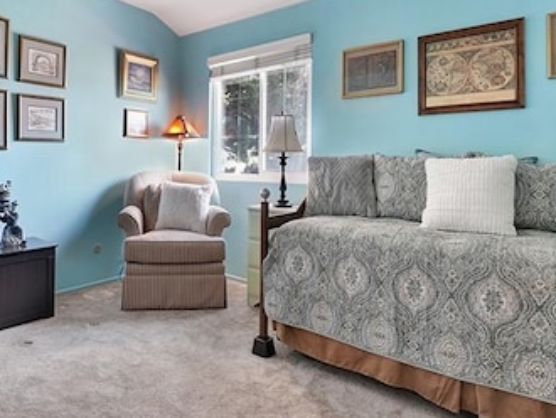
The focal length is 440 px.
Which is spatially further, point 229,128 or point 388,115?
point 229,128

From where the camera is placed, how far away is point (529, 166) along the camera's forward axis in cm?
262

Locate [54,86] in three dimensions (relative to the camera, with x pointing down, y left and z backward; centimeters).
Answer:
(-96, 176, -314)

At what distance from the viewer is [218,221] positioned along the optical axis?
3311 mm

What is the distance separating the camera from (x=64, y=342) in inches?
97.1

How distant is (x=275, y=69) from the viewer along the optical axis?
3.81 meters

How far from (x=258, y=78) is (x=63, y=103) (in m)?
1.72

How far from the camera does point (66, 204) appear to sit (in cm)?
334

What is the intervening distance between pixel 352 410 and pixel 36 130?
2768 mm

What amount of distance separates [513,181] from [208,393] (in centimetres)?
182

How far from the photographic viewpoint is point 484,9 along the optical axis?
292 centimetres

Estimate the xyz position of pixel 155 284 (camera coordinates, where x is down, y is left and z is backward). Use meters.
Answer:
(0.52, 0.89, -3.08)

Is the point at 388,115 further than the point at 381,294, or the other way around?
the point at 388,115

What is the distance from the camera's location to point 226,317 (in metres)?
3.08

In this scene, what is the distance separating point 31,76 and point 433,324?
3026 mm

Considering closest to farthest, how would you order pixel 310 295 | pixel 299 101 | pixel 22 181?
pixel 310 295 < pixel 22 181 < pixel 299 101

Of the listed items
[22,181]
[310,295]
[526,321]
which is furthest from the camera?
[22,181]

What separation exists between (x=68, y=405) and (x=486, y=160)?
2.34m

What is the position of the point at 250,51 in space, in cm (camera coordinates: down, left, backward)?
(-140, 27, -381)

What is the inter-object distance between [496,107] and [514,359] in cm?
161

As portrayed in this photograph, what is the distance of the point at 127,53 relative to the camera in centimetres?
369

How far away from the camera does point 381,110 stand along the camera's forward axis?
3.31m

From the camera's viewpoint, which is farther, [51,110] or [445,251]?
[51,110]
